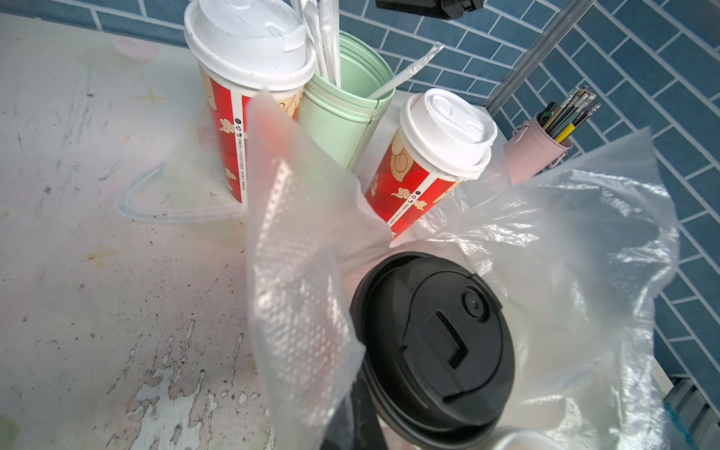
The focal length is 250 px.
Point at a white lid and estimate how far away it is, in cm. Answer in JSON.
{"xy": [451, 132], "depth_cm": 20.7}
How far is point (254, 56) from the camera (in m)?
0.166
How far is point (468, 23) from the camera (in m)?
0.543
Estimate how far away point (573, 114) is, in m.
0.447
